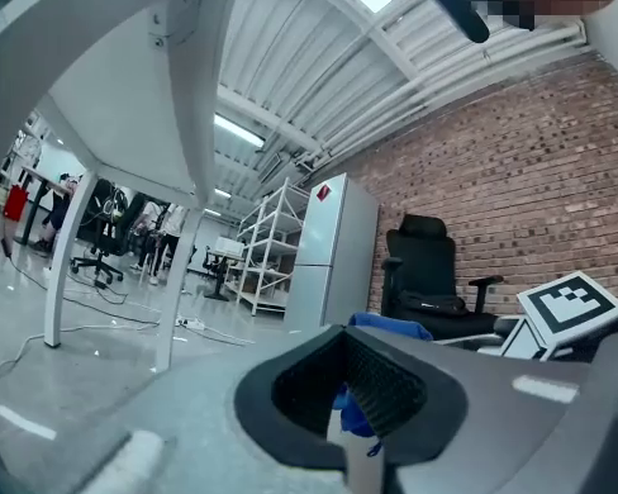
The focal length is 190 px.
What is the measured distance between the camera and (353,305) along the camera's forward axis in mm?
1536

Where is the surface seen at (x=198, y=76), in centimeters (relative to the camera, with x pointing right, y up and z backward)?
(-16.3, 22.7, -19.3)

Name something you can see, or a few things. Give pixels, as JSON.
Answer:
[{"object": "cloth", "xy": [386, 326]}]

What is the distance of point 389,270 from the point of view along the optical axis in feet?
2.918

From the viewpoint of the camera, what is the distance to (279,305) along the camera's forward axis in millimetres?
2653

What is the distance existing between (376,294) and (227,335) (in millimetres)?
1261

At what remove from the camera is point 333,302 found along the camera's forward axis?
1.408 m

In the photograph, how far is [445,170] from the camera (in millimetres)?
1315

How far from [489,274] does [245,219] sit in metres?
4.407

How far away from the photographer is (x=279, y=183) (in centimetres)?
402.8

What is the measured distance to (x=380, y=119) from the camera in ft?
6.021

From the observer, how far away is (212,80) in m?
0.217

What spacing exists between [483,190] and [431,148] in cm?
72.9

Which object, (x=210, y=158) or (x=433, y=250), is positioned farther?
(x=433, y=250)

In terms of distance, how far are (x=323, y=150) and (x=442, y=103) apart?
66.69 inches

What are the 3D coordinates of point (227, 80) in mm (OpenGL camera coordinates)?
(-1234, 2269, -2074)
